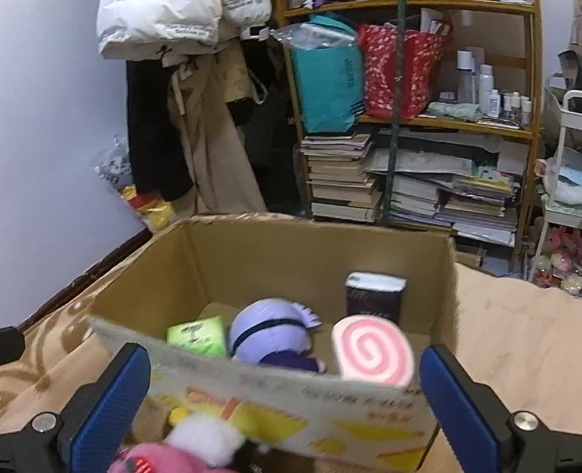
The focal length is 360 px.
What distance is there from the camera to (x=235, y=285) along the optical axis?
35.5cm

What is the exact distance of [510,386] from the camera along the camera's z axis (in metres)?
0.243

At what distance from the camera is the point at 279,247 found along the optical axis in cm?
31.1

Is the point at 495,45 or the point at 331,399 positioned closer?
the point at 331,399

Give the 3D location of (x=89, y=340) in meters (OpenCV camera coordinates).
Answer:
(-0.237, 0.121, 0.360)

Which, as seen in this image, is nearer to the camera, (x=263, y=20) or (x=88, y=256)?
(x=263, y=20)

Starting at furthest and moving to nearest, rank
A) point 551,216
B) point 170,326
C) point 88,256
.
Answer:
point 88,256
point 551,216
point 170,326

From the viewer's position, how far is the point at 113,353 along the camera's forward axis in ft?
0.781

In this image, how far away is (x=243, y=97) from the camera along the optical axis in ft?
3.417

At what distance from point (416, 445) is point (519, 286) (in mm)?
263

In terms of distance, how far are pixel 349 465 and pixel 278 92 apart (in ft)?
3.609

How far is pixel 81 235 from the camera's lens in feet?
3.655

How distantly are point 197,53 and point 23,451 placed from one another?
102.4 cm

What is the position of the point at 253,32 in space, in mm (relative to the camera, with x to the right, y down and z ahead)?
(-97, -545, 838)

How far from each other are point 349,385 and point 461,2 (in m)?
0.877

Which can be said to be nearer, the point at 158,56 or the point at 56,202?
the point at 158,56

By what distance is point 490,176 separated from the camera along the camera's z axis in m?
0.882

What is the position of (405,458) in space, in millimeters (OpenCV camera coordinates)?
(74, 142, 188)

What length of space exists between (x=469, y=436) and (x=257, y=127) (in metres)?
1.142

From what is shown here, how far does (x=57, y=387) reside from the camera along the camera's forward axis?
0.996 ft

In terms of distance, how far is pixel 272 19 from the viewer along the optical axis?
869 mm

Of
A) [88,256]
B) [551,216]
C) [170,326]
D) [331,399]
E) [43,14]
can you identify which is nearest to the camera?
[331,399]

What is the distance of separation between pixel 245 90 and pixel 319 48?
0.308 m
